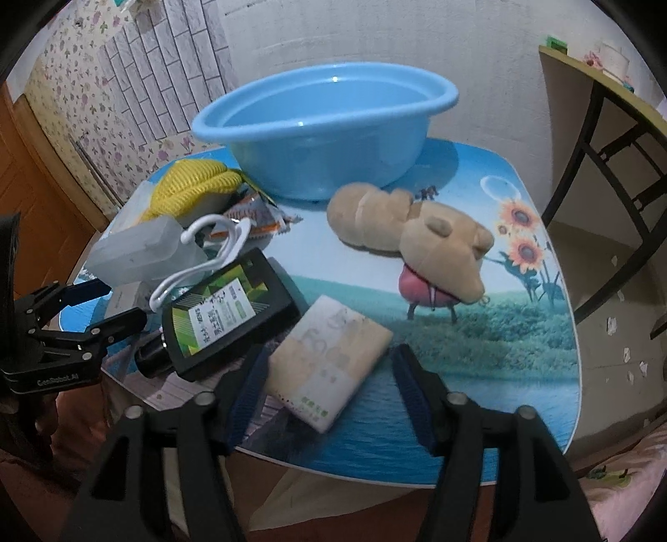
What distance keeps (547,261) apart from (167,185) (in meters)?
0.32

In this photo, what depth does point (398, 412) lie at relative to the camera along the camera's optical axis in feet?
0.40

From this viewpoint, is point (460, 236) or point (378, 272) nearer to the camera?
point (460, 236)

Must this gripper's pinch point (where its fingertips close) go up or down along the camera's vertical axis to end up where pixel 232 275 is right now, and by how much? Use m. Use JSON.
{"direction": "up", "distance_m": 0.041}

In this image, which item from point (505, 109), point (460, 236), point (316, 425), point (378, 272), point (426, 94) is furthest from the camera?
point (505, 109)

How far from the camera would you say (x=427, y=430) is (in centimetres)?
6.7

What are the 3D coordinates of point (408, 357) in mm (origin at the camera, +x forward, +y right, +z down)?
(101, 33, 32)

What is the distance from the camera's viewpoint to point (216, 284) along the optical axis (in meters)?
0.16

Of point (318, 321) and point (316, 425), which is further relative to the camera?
point (318, 321)

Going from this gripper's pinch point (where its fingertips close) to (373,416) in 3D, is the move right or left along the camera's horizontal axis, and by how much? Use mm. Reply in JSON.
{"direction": "right", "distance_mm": 22}

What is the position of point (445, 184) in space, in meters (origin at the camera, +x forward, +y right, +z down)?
(0.222, 0.113, -0.096)

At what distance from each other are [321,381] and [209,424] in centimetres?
6.1

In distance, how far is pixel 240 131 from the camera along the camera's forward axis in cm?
13.0

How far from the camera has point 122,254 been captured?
0.15 metres

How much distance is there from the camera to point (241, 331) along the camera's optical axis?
13.6 centimetres

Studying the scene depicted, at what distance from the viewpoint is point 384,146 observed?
17.4cm

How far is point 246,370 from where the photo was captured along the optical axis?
94 mm

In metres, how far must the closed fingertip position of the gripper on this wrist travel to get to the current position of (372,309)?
0.04

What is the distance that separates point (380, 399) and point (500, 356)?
79 millimetres

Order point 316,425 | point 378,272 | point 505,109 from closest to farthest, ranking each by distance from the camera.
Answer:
point 316,425 → point 378,272 → point 505,109

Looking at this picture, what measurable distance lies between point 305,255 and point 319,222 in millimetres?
35

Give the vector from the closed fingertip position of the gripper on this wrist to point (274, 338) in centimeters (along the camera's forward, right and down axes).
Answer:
(2.6, -3.7, -0.1)

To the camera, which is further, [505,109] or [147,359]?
[505,109]

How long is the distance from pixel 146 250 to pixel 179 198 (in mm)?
49

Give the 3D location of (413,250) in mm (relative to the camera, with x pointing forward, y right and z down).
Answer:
(144, 48, -18)

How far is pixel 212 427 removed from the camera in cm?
6.4

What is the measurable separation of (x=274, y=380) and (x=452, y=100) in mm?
214
